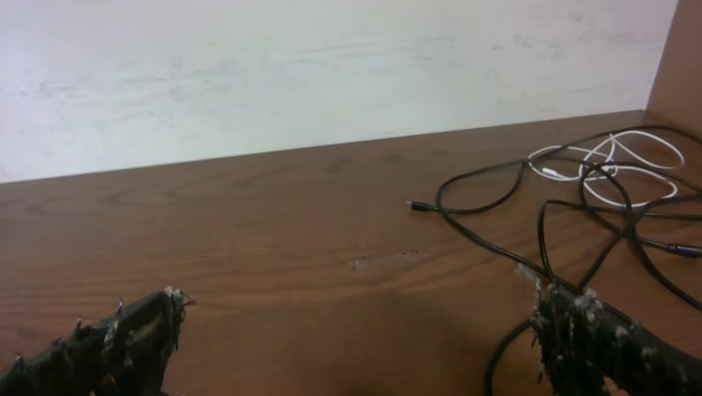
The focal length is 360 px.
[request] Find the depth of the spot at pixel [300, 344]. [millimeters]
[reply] Approx. 287 mm.
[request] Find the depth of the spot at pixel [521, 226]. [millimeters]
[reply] Approx. 384 mm.
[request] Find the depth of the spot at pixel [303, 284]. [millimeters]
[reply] Approx. 343 mm.
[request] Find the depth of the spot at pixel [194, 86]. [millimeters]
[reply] Approx. 552 mm.
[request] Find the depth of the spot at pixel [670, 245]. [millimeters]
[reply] Approx. 333 mm.
